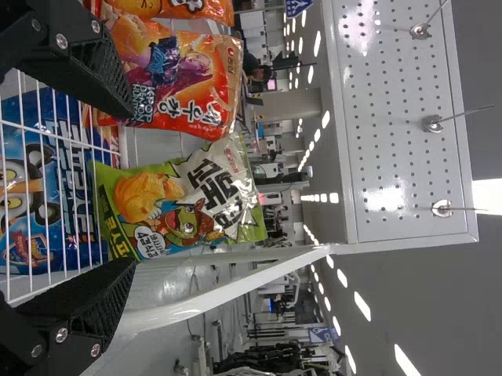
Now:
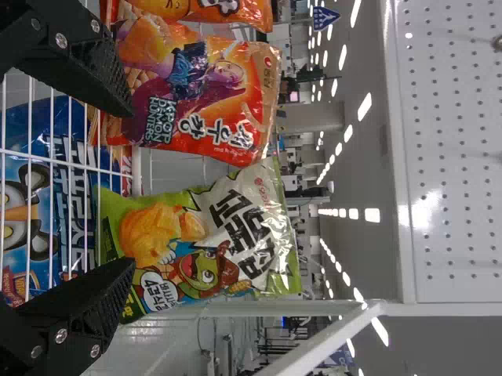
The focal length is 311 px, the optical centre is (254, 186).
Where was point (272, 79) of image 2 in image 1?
[235, 66]
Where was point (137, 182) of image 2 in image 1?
[124, 159]
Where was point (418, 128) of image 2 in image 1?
[355, 103]
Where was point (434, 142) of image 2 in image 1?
[367, 113]
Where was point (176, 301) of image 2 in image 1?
[164, 249]
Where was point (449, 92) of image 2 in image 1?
[378, 73]
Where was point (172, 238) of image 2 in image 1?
[158, 198]
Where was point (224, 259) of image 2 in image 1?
[201, 213]
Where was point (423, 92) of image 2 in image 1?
[359, 73]
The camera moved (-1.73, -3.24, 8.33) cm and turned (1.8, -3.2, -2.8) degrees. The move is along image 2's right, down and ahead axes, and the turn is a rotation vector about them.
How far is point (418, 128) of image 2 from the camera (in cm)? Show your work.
Match in image 1: (355, 103)
Lens distortion: small
Without the rotation = (355, 103) rotated by (-1.8, 3.2, 2.8) degrees = (377, 117)
Shift in x = 377 - 418 = -41 px
Pixels from centre = 377 - 254 = 123 px
Depth = (focal length · move right - pixels from centre · move ahead) / shift = (311 · (-1.73) - 123 · 8.33) / (-41) = (-538.03 - 1024.59) / (-41) = -1562.62 / (-41) = 38.1 cm
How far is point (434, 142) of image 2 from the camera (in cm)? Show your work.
Match in image 1: (367, 113)
Lens distortion: small
Without the rotation = (367, 113) rotated by (-1.8, 3.2, 2.8) degrees = (390, 128)
Shift in x = 390 - 434 = -44 px
Pixels from centre = 390 - 254 = 136 px
Depth = (focal length · move right - pixels from centre · move ahead) / shift = (311 · (-1.73) - 136 · 8.33) / (-44) = (-538.03 - 1132.88) / (-44) = -1670.91 / (-44) = 38.0 cm
